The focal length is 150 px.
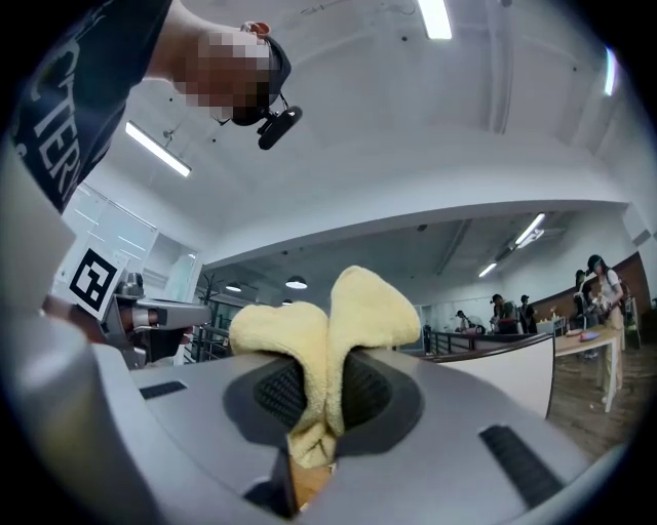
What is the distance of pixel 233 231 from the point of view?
2472mm

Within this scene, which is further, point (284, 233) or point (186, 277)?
point (186, 277)

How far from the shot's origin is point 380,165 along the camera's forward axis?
64.15 inches

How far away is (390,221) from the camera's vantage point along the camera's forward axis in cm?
134.7

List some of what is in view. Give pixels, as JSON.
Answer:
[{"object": "cloth", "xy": [326, 338]}]

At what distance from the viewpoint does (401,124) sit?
166.3 cm

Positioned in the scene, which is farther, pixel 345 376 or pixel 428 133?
pixel 428 133

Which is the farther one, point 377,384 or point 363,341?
point 363,341

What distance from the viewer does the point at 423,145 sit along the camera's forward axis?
148.8 cm

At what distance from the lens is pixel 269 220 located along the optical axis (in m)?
2.06

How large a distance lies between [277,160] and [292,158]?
0.836 feet

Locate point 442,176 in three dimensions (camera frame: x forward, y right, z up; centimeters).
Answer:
(123.1, 112.8, 85.1)

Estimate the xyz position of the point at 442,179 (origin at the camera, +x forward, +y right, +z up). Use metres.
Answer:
(1.221, 1.111, 0.807)

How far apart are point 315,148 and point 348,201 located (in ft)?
4.41

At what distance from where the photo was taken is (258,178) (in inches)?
100.17

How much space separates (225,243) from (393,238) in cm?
359.6

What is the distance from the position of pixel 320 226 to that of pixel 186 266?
2776 mm

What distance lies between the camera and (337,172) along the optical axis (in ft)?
6.17
